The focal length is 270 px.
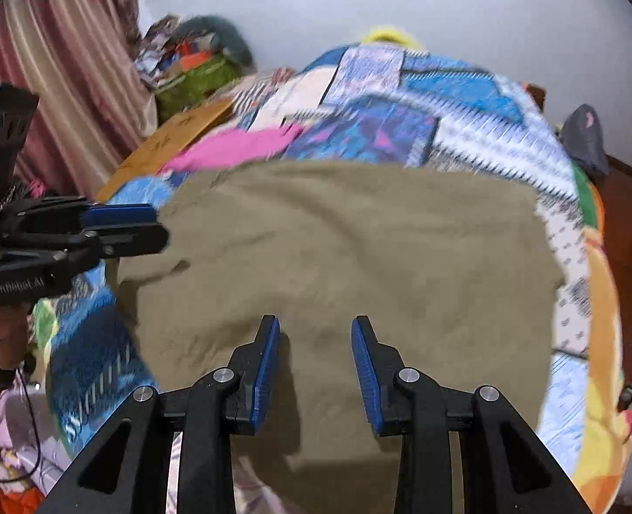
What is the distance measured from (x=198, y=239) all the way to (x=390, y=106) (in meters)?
0.325

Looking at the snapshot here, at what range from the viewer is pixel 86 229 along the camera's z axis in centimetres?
10.5

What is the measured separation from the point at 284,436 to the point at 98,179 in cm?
181.9

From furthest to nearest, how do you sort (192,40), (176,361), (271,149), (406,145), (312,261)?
(192,40)
(271,149)
(406,145)
(312,261)
(176,361)

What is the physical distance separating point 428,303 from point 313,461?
113 millimetres

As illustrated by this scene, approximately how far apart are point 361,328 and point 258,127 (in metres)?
0.582

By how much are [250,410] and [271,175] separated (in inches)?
8.78

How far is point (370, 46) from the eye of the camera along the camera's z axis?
60.2 cm

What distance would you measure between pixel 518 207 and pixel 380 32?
1.445 m

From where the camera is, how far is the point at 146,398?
6.0cm

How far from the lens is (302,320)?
123 millimetres

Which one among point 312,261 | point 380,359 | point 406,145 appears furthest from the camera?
point 406,145

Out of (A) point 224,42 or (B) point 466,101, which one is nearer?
(B) point 466,101

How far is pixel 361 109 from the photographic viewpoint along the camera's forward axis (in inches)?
13.53

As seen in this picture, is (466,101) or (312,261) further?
(466,101)

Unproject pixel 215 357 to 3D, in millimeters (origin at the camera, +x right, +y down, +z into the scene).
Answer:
(-46, 46, 111)

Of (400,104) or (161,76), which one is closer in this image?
(400,104)

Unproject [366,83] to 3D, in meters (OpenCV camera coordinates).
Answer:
(0.117, -0.397, 0.522)

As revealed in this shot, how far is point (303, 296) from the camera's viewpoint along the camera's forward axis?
5.07 inches

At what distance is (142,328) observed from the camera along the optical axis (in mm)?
127

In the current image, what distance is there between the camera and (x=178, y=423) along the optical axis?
60 mm

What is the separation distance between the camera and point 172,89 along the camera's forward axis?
1279mm

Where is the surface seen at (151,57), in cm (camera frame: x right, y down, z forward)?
(-112.8, -138.0, 121.2)
